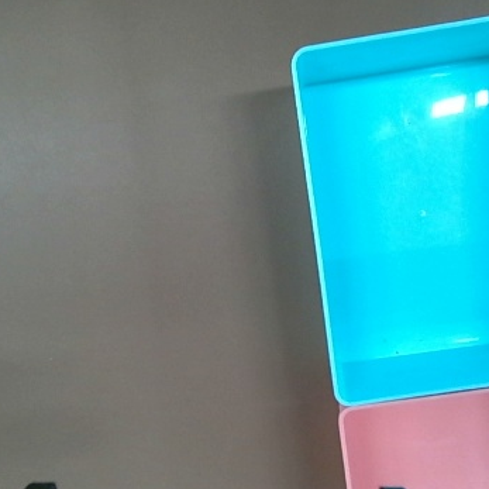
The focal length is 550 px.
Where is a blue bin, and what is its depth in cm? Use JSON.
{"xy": [444, 133], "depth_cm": 54.5}
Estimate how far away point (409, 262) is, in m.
0.571
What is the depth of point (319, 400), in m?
0.589
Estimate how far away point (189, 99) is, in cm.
54.3
